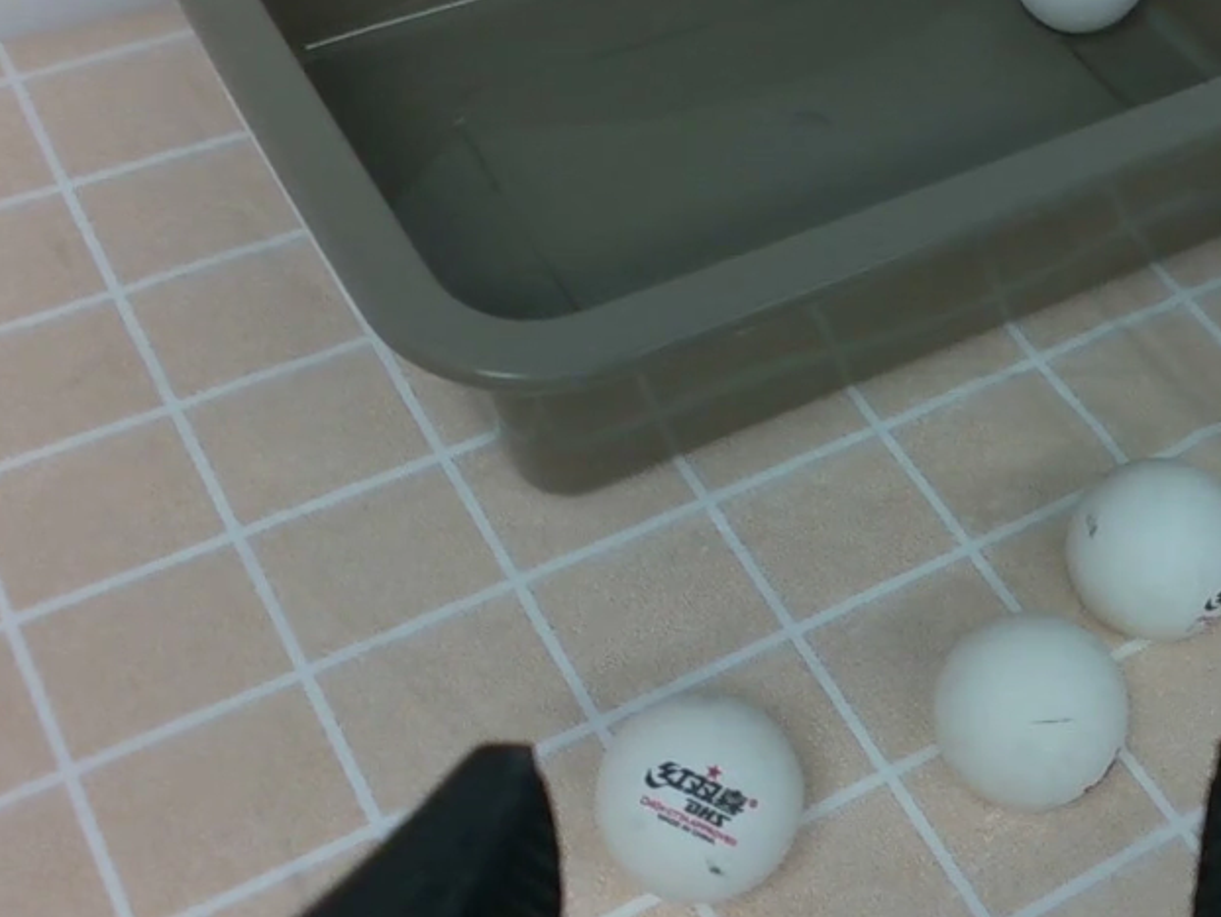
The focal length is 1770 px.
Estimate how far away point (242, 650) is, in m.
0.363
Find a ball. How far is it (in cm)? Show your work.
Location: (703, 772)
Edge pixels: (597, 799), (803, 799)
Span in pixels = 803 - 597 = 206 px
Real span ≈ 3.8 cm
Depth = focal length * real span / span in pixels = 1770 * 3.8 / 206 = 32.7 cm
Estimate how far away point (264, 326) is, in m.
0.418
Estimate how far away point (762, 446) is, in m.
0.415
